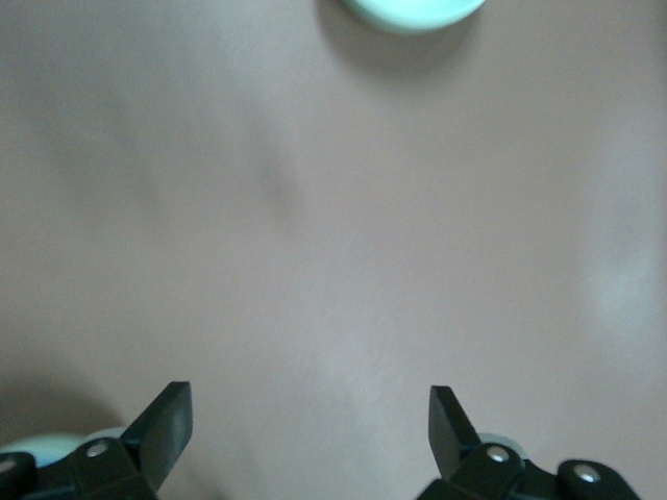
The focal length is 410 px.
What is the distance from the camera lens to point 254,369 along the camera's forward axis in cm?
32.5

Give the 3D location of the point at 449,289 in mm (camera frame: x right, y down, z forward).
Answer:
(97, 30, 347)

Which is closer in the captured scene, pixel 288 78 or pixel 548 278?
pixel 288 78

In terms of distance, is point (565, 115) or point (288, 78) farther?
point (565, 115)

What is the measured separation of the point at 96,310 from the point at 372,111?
0.259 metres

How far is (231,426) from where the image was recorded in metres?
0.326

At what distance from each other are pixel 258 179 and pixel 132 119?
0.098 meters

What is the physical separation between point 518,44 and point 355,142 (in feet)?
0.531

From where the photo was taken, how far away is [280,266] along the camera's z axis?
1.047 ft

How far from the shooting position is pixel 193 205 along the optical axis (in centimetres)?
30.2

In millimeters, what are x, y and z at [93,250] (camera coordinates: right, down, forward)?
(-178, -3, 293)

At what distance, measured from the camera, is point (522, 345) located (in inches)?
14.44

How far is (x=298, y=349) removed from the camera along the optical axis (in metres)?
0.329

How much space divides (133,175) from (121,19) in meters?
0.108

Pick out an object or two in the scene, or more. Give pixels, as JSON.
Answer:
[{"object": "mint-green bowl", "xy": [411, 9]}]

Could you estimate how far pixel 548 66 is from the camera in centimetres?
34.0

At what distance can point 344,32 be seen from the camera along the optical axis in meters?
0.306
